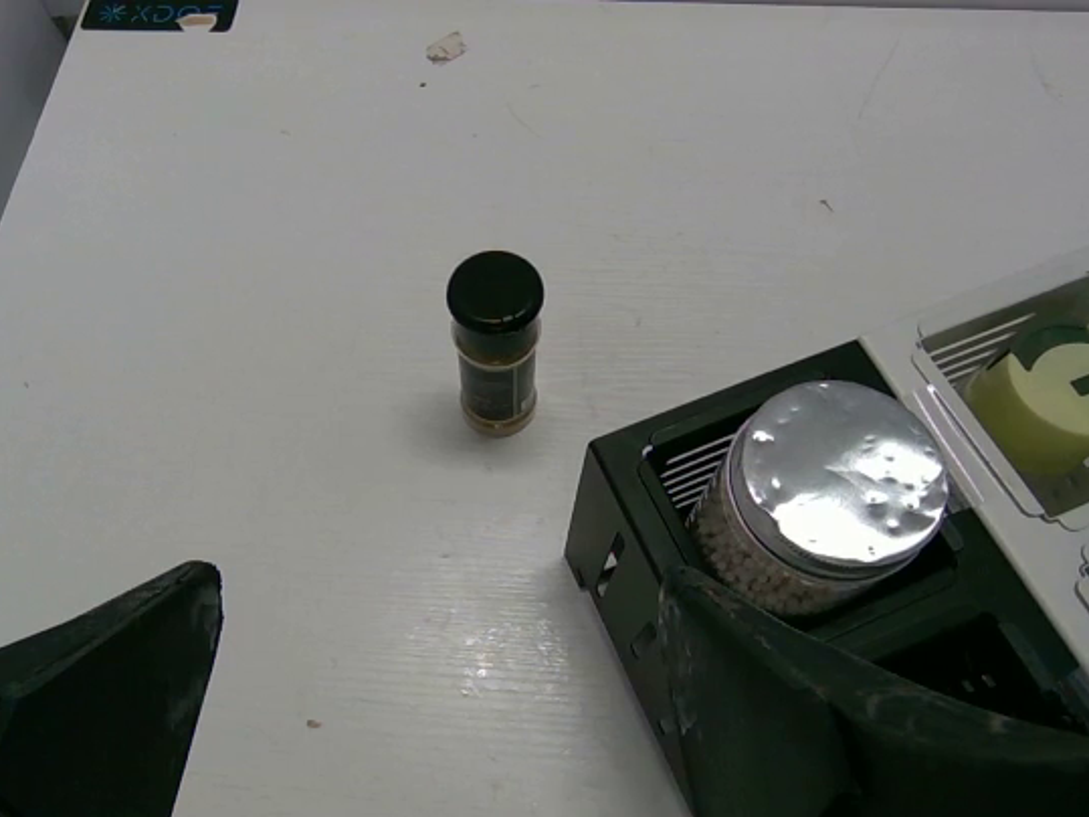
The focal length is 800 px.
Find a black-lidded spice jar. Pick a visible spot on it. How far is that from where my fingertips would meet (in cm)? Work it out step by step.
Where the fingertips would meet: pixel (435, 582), depth: about 14.9 cm
Black-lidded spice jar: pixel (493, 288), depth: about 33.2 cm
Forward = object depth - fingertip depth = 33.2 - 14.9 = 18.3 cm
Right of the fingertips: about 1.8 cm
Down from the fingertips: about -10.2 cm
Distance = sqrt(forward^2 + right^2 + down^2) = sqrt(18.3^2 + 1.8^2 + (-10.2)^2) = 21.0 cm
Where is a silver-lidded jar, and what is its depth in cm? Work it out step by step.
Position in the image: (827, 494)
Edges: (743, 424), (892, 573)
Apparent size = sqrt((892 - 743)^2 + (573 - 424)^2) = 211 px
Real size: about 5.6 cm
Distance from the camera = focal length * real size / apparent size = 800 * 5.6 / 211 = 21.2 cm
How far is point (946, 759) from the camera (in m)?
0.060
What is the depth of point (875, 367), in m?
0.283
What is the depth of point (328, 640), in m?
0.386
